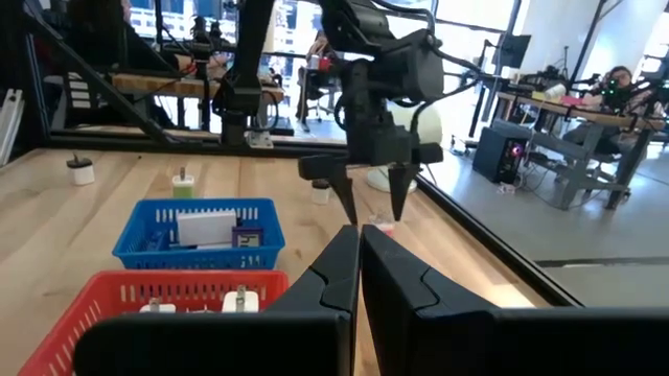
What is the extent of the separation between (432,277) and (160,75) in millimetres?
1841

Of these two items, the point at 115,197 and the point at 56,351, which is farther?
the point at 115,197

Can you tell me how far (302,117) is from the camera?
12.132 ft

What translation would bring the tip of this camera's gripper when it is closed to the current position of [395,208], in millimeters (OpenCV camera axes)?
(77, 14, 363)

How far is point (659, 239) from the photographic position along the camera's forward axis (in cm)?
256.1

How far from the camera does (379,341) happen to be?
3.27 inches

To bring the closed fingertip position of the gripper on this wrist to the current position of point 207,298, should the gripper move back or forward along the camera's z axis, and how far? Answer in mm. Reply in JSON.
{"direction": "forward", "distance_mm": 180}

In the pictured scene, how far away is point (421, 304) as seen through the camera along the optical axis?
2.36 inches

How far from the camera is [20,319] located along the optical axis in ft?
0.95

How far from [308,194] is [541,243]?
2257 mm

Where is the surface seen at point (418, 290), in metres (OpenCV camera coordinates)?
(0.016, 0.020, 0.065)

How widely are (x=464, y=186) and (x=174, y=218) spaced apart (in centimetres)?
304.3

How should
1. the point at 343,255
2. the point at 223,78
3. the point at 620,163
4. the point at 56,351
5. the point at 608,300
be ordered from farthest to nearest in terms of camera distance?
the point at 620,163 > the point at 608,300 > the point at 223,78 > the point at 56,351 > the point at 343,255

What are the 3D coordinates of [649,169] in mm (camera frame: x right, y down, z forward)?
(3540, -166, 3766)

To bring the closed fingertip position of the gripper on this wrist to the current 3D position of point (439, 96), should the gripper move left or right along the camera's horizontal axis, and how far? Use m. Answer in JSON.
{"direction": "right", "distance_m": 0.108}

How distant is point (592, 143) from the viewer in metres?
2.74

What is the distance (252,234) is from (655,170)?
4.98 meters

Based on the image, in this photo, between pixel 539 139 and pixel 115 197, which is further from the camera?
pixel 539 139

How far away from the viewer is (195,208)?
0.40m

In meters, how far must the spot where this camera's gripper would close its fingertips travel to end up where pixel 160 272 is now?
0.23

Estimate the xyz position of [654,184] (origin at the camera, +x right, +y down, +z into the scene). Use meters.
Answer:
(3.429, -0.003, 3.590)

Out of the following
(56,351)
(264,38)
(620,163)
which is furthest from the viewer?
(620,163)

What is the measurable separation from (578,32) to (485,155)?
1.62m

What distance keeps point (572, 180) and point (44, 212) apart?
340.5 cm

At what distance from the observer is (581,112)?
8.809 ft

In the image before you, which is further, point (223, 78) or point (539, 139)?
point (539, 139)

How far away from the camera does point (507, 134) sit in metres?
3.11
